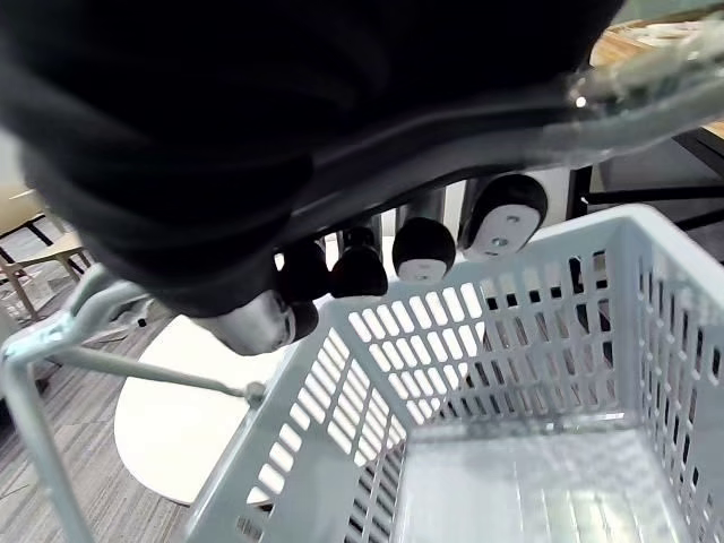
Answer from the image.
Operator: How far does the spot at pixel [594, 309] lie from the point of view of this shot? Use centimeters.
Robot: 27.1 cm
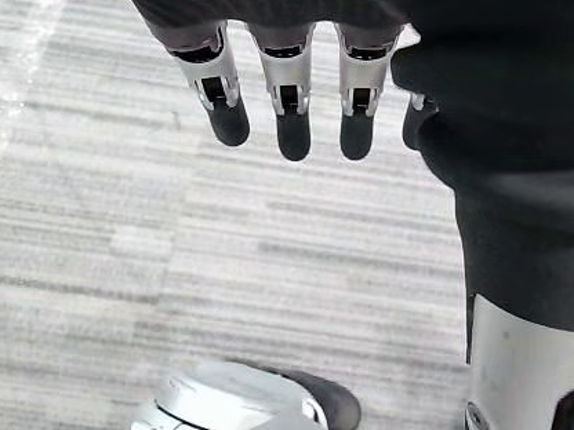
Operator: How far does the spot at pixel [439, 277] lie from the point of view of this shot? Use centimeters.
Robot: 53.6 cm
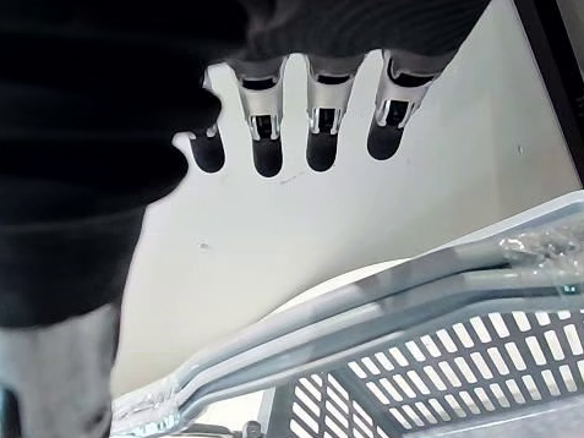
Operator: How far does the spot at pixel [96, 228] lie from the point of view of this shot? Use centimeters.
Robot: 5.6 cm
